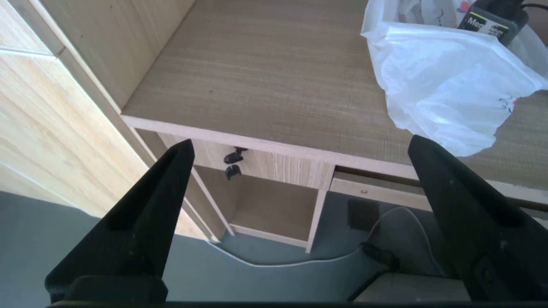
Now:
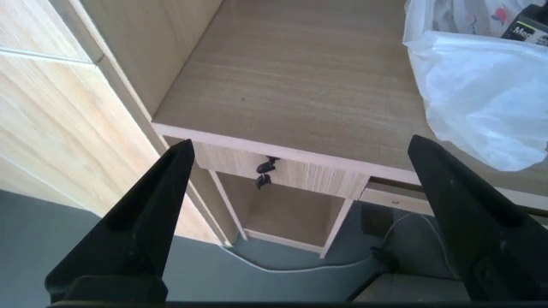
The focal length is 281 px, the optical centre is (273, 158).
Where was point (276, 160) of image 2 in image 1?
[244, 150]
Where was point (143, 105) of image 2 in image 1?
[111, 98]
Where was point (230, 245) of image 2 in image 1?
[217, 240]
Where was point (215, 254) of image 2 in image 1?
[203, 250]
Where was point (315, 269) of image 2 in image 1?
[302, 263]
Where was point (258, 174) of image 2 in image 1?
[226, 165]
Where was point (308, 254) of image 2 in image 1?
[294, 249]
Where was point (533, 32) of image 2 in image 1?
[484, 22]
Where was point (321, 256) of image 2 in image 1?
[307, 250]
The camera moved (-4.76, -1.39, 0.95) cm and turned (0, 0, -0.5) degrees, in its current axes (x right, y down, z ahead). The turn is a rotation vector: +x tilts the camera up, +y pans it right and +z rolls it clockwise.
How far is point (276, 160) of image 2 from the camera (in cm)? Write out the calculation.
In image 1: (244, 150)
Lens distortion: small
With the camera's turn undone = (244, 150) rotated by (0, 0, 0.5) degrees = (244, 150)
Disparity in x = 244 - 276 = -32 px
Pixels from centre = 244 - 273 = -29 px
Depth = (focal length * move right - pixels from centre * move ahead) / disparity = (281 * (-4.76) - (-29) * 0.95) / (-32) = (-1337.56 - (-27.55)) / (-32) = -1310.01 / (-32) = 40.9 cm
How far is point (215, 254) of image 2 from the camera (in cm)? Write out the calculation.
In image 1: (203, 250)
Lens distortion: small
With the camera's turn undone = (203, 250) rotated by (0, 0, 0.5) degrees = (202, 249)
Disparity in x = 202 - 215 = -13 px
Pixels from centre = 202 - 273 = -71 px
Depth = (focal length * move right - pixels from centre * move ahead) / disparity = (281 * (-4.76) - (-71) * 0.95) / (-13) = (-1337.56 - (-67.45)) / (-13) = -1270.11 / (-13) = 97.7 cm
